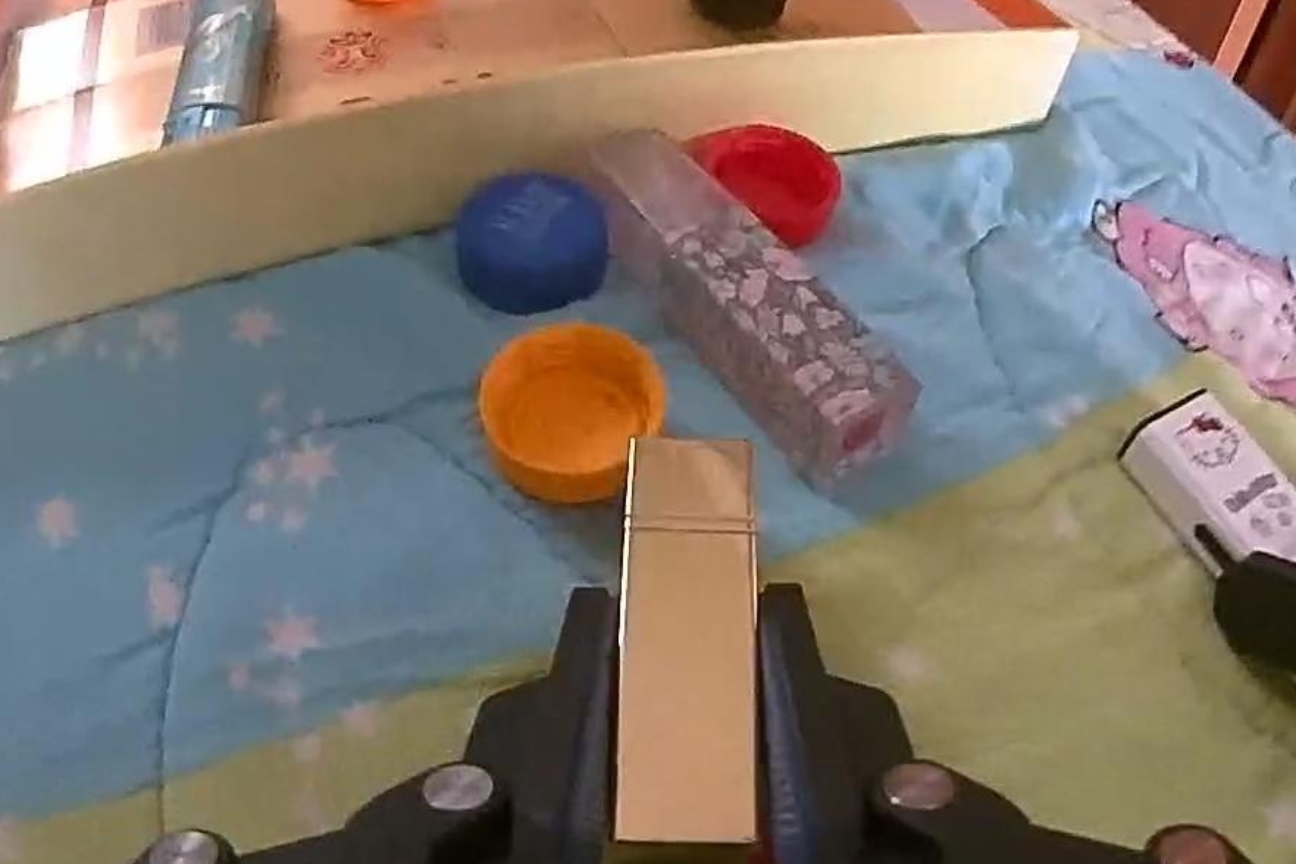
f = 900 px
**If the orange cap near 572,410 were picked up and set down at the red cap near 767,182, which way would it have moved across the image: left or right?
A. right
B. left**
A.

**quick one: in the image, would the cream tray near 332,199 go down or up to get to the orange cap near 572,410?
A. up
B. down**
B.

**Taking the red cap near 767,182 as the starting point, is the orange cap near 572,410 up or down in the frame?
A. up
B. down**
B.

**Is the cream tray near 332,199 to the right of the gold box near 689,531 or to the left of it, in the image?
A. right
B. left**
B.

**Taking the teal tube near 219,72 as the reference point, is the orange cap near 572,410 to the right or to the left in the picture?
A. left
B. right**
B.

**To reach the teal tube near 219,72 in this image, which way should the gold box near 689,531 go vertically?
A. down
B. up**
B.

**quick depth q: does the teal tube near 219,72 need to go farther from the cam or closer to the cam to get to the gold box near 689,531?
A. farther
B. closer**
B.

**which direction in depth does the gold box near 689,531 travel to get to the red cap near 767,182: farther from the camera or closer to it?
A. farther
B. closer**
A.

